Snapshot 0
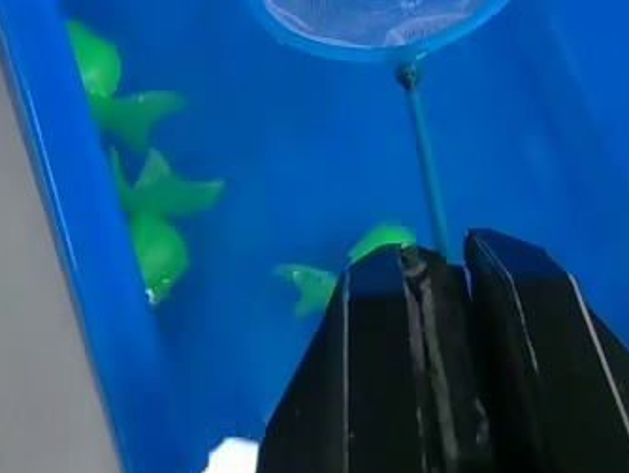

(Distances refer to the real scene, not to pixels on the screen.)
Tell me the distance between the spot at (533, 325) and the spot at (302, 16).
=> Around 14.1 centimeters.
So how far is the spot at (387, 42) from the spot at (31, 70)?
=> Around 9.0 centimeters.
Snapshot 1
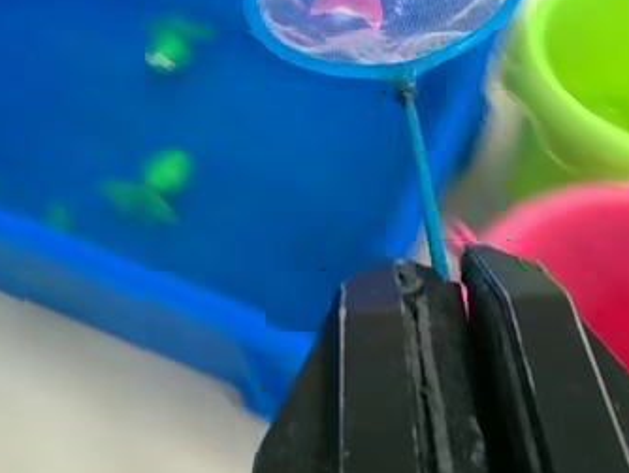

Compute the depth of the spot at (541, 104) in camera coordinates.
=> Around 24.4 centimeters.
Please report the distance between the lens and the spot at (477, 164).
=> Around 31.2 centimeters.
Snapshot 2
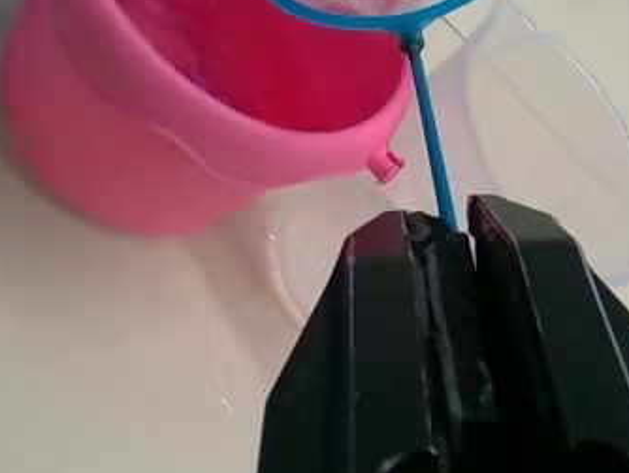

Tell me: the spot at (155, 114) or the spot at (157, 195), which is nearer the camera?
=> The spot at (155, 114).
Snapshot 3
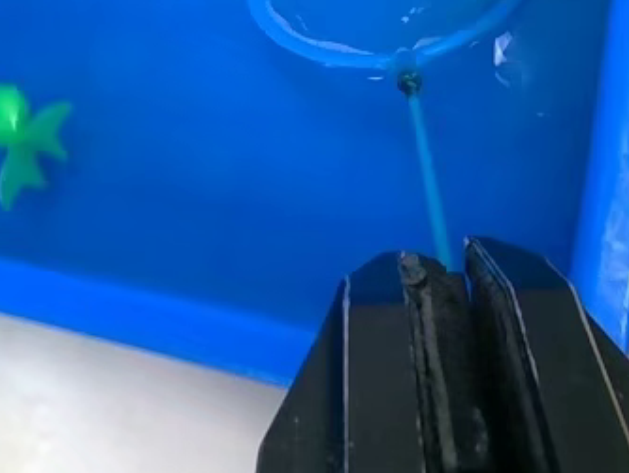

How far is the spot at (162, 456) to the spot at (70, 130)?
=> Around 9.9 centimeters.
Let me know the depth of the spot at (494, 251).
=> Around 8.2 centimeters.
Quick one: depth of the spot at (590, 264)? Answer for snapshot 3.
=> Around 10.7 centimeters.
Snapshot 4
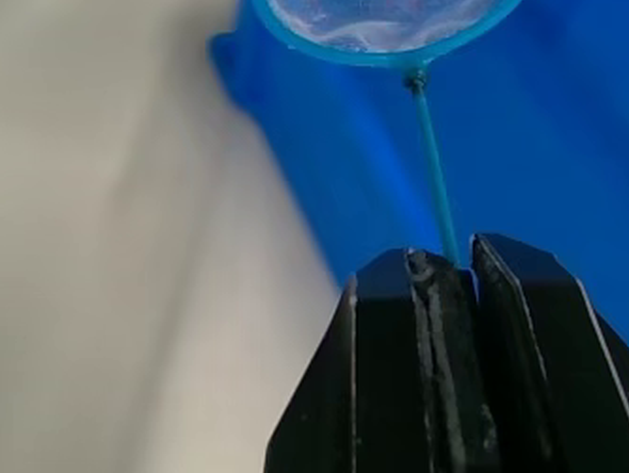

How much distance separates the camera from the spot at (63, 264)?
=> Around 26.6 centimeters.
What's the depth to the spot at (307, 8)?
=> Around 18.0 centimeters.
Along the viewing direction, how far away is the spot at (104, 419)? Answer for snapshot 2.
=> Around 22.9 centimeters.
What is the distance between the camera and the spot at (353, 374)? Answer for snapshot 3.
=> Around 6.5 centimeters.
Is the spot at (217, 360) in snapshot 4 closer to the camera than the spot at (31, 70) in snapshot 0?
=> No.
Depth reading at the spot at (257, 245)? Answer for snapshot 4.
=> Around 28.2 centimeters.
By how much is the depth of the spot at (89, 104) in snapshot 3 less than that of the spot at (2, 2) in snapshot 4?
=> 9.4 centimeters.
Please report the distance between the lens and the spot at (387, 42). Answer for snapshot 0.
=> Around 18.5 centimeters.
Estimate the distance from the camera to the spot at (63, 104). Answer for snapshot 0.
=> Around 12.7 centimeters.
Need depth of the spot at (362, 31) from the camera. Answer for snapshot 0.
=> Around 18.7 centimeters.
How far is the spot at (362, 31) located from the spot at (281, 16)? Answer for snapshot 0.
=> Around 2.1 centimeters.
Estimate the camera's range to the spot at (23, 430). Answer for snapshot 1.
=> Around 27.9 centimeters.
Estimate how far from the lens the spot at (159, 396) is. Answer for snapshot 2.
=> Around 24.0 centimeters.
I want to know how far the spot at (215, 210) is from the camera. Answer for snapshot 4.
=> Around 28.9 centimeters.
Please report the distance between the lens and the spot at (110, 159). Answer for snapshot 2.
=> Around 21.5 centimeters.
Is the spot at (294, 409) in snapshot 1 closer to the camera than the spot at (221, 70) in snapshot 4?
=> Yes.
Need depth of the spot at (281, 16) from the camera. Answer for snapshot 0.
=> Around 19.0 centimeters.
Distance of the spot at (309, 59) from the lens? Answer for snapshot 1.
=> Around 17.9 centimeters.
